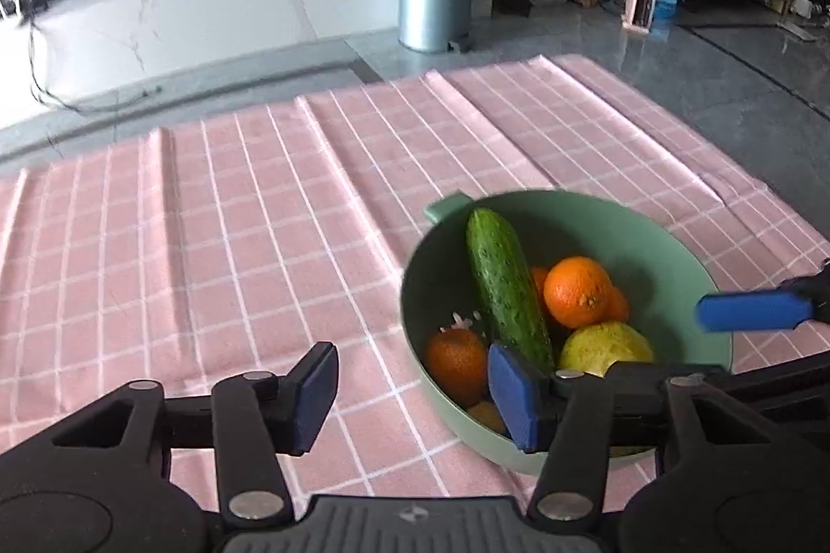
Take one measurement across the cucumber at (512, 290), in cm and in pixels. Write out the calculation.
Real size: about 3.3 cm
Edges: (482, 301), (534, 284)
Size in pixels = sqrt((534 - 482)^2 + (301 - 284)^2) = 55 px
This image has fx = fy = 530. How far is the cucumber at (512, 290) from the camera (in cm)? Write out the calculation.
Depth = focal length * real size / size in pixels = 530 * 3.3 / 55 = 31.8 cm
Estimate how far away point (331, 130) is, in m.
0.55
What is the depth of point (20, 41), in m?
1.21
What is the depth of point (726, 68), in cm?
181.3
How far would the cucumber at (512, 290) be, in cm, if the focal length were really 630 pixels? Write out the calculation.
Depth = focal length * real size / size in pixels = 630 * 3.3 / 55 = 37.8 cm
